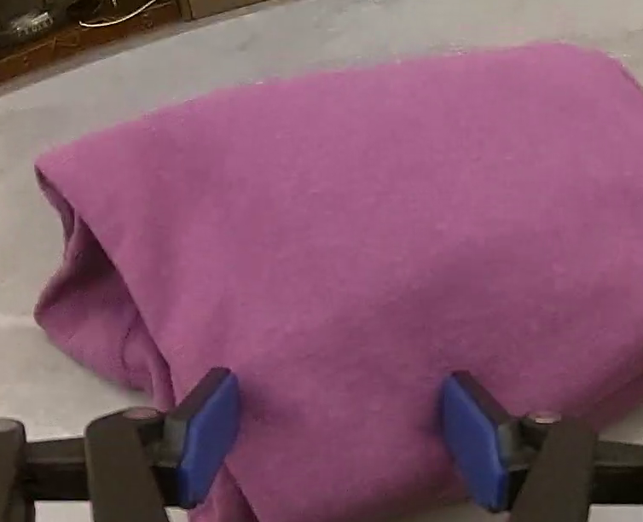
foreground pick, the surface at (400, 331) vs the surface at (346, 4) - the surface at (400, 331)
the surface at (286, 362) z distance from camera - 6.2in
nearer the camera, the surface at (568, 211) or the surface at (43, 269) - the surface at (568, 211)
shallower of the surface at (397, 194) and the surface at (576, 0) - the surface at (397, 194)
